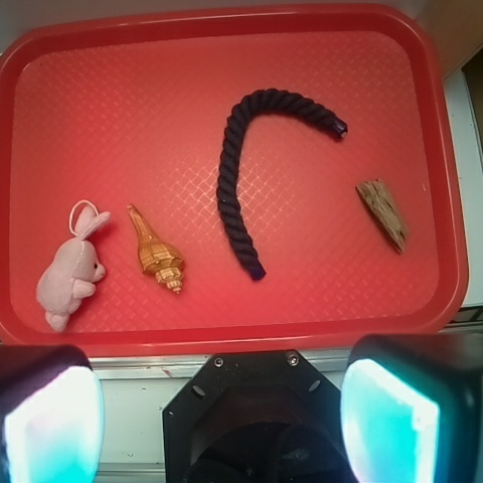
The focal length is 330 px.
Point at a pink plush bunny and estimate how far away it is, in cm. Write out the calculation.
Position in the image: (71, 272)
Edges: (49, 325), (102, 212)
Size in pixels = √((102 − 49)² + (325 − 212)²) = 125 px
True size ≈ 10.5 cm
Depth = focal length × true size / size in pixels = 330 × 10.5 / 125 = 27.7 cm
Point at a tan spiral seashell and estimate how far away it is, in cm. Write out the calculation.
Position in the image: (155, 257)
Edges: (140, 263), (162, 240)
Size in pixels = √((162 − 140)² + (263 − 240)²) = 32 px
True size ≈ 2.7 cm
Depth = focal length × true size / size in pixels = 330 × 2.7 / 32 = 27.8 cm
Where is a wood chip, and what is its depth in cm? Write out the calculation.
Position in the image: (382, 212)
Edges: (366, 181), (405, 240)
Size in pixels = √((405 − 366)² + (240 − 181)²) = 71 px
True size ≈ 6.1 cm
Depth = focal length × true size / size in pixels = 330 × 6.1 / 71 = 28.4 cm
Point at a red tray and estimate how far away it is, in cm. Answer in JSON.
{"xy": [207, 333], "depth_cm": 27.9}
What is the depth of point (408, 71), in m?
0.304
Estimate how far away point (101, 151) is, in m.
0.305
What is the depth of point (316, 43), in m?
0.308
